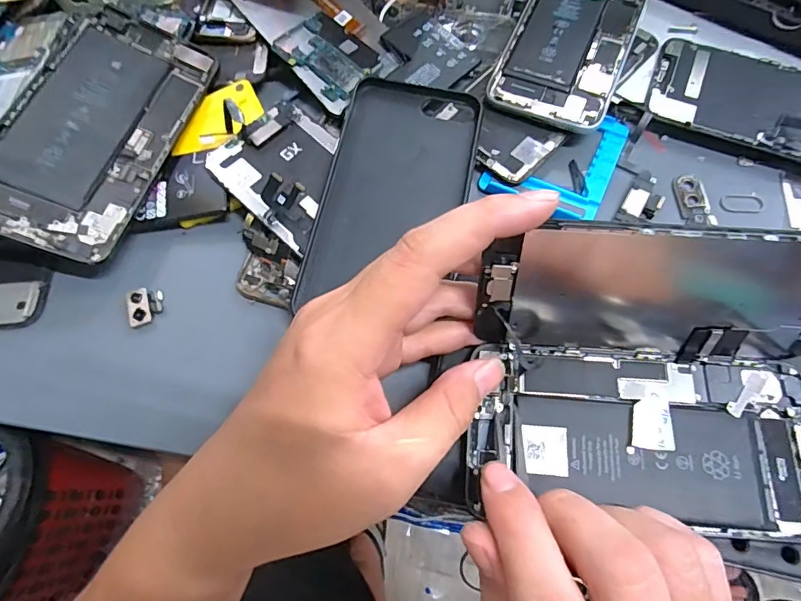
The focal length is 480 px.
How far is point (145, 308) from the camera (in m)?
0.25
